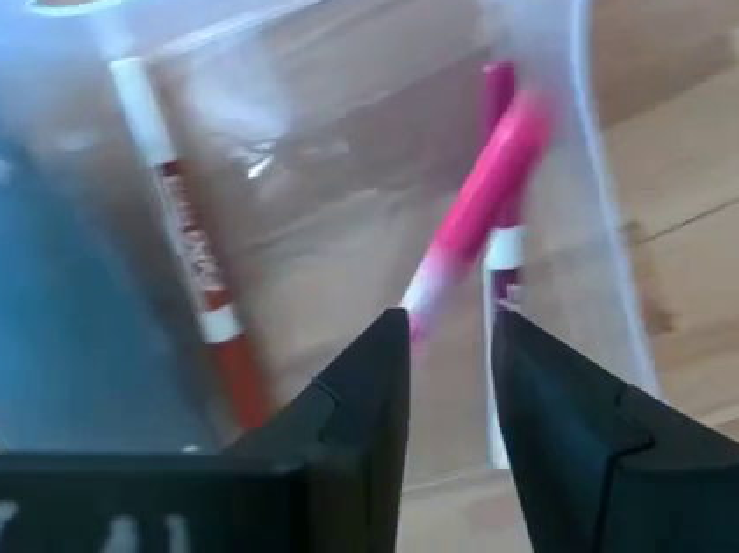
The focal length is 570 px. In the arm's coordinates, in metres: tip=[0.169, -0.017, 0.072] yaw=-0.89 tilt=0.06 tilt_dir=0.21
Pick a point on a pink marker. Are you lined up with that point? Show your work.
Pink marker: at (476, 209)
Where the gripper would land: (432, 232)
Error right in the image: about 0.011 m
Error up in the image: about 0.013 m
Image right, in the arm's axes = (cos(yaw), sin(yaw)) = (cos(-0.89), sin(-0.89)) = (0.629, -0.777)
Image up, in the arm's axes = (-sin(yaw), cos(yaw)) = (0.777, 0.629)
Move = error right * image right + error up * image up = 0.011 * (0.629, -0.777) + 0.013 * (0.777, 0.629) = (0.017, 0.000) m
New position = tip + move = (0.169, -0.017) + (0.017, 0.000) = (0.186, -0.017) m
Distance to move = sqrt(0.017^2 + 0.000^2) = 0.017 m
Lined up (within 0.02 m)? 0.017 < 0.02, so yes
